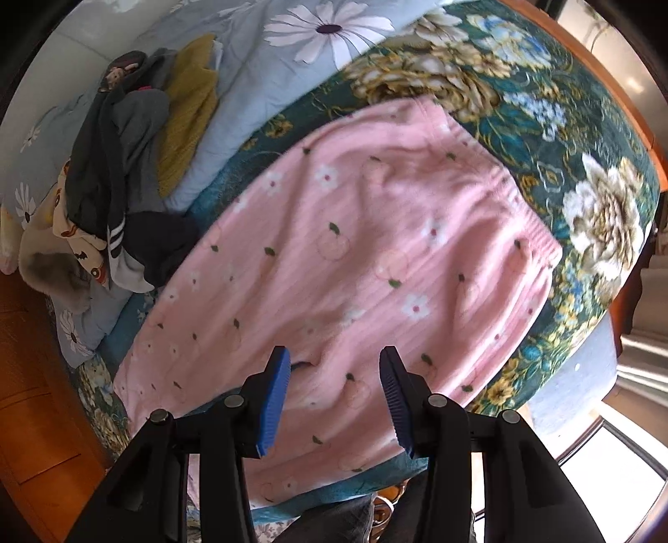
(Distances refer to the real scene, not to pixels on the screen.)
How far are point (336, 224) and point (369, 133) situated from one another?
0.129 meters

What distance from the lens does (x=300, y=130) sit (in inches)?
13.42

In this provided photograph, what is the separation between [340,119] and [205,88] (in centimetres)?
26.5

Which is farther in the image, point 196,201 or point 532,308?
point 196,201

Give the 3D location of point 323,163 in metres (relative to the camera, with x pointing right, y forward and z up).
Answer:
(-0.011, 0.304, 0.160)

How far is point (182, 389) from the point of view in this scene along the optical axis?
0.370 metres

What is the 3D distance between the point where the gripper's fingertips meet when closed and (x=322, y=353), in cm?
18.6

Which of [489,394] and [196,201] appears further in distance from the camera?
[196,201]

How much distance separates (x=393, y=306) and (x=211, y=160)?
1.167ft

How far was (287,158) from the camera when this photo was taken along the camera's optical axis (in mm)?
317

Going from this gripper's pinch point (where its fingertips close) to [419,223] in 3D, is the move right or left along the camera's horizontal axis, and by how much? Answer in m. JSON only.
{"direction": "right", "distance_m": 0.098}

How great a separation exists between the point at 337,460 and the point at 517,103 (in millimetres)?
618

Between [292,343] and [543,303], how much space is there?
1.099ft

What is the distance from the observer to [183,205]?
0.371 m

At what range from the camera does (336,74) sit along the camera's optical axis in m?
0.320

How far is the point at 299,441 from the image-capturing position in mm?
333

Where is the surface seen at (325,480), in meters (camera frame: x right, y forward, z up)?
(-0.011, 0.324, -0.306)

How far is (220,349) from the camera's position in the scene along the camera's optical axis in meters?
0.347

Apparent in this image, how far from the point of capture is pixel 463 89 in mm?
265

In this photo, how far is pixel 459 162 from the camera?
254mm

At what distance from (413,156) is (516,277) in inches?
7.56

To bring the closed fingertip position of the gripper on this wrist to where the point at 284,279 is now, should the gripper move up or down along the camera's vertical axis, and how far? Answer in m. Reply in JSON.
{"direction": "up", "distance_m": 0.047}

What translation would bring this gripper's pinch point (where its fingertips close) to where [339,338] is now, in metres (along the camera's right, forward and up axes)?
(0.007, 0.175, -0.025)

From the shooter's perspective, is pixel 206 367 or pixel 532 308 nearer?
pixel 532 308

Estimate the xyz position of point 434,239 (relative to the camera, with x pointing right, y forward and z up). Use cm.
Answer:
(11.6, 27.2, 5.4)
